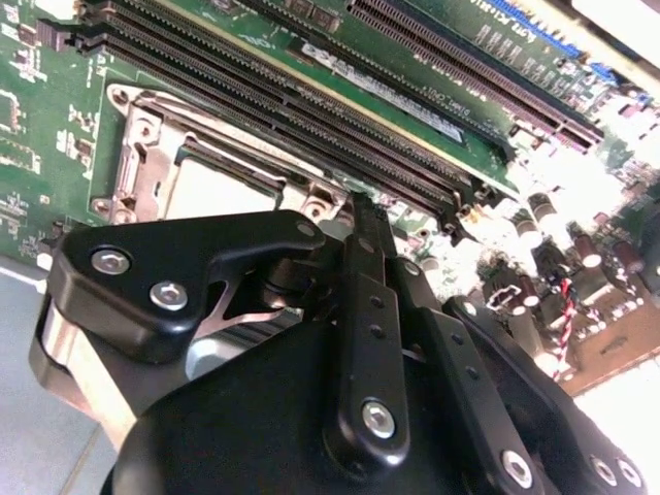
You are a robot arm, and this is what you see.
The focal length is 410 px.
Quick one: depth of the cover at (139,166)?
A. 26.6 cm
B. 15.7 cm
B
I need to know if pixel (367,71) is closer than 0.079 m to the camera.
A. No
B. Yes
A
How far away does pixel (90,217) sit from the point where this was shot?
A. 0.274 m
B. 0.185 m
B
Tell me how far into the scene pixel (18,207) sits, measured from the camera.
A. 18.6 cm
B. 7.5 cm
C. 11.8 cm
A
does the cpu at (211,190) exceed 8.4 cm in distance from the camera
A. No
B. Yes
B
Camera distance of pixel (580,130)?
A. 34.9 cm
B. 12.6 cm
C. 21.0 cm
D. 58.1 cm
B
